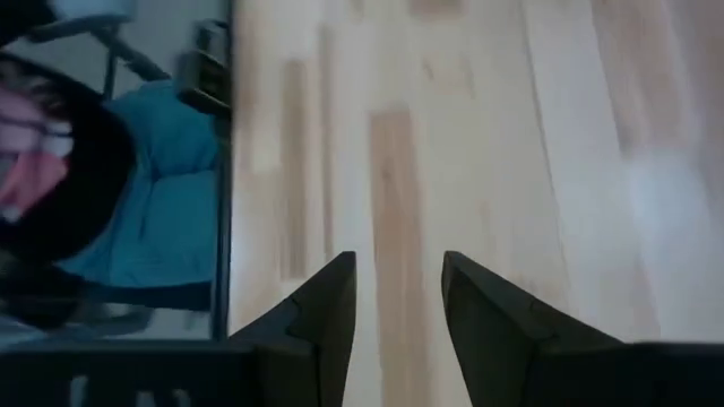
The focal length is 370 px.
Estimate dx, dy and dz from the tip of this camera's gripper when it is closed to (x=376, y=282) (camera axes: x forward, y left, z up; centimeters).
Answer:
(17.7, 0.3, -4.1)

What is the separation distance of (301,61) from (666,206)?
12.04 inches

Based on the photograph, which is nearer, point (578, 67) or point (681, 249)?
point (681, 249)

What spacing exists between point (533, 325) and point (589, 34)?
26.4 centimetres

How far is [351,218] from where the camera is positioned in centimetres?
30.2

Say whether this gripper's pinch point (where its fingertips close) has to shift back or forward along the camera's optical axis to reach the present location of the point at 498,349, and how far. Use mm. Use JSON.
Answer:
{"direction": "back", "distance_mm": 39}

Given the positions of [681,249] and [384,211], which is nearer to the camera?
[681,249]

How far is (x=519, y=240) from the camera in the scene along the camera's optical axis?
9.83 inches

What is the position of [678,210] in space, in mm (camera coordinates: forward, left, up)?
(217, -186, -3)

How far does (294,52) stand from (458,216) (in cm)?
22.2

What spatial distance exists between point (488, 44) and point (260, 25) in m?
0.231

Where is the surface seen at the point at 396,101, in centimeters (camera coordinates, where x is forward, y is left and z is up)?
(30.2, -2.5, 8.5)

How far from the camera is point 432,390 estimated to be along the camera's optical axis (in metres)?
0.258

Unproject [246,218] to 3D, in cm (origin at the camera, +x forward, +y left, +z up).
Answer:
(34.5, 11.2, -1.3)

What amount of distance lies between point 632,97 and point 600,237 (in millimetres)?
93

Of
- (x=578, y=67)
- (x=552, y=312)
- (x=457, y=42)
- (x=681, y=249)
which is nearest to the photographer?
(x=552, y=312)

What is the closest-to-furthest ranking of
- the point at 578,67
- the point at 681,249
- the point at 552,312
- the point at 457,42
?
the point at 552,312 < the point at 681,249 < the point at 578,67 < the point at 457,42

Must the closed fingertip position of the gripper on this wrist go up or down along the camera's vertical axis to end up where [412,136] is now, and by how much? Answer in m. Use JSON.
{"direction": "up", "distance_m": 0.073}

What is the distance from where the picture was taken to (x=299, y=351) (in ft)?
0.182

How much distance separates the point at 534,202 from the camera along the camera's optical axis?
249mm

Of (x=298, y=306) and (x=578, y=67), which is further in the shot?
(x=578, y=67)

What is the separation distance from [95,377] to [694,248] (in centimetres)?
28.0

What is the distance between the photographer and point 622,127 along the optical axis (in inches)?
9.25

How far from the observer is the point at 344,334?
84 millimetres

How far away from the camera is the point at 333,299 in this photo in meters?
0.075

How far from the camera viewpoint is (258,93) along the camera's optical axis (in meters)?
0.362

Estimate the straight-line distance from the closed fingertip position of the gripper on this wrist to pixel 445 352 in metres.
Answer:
0.177
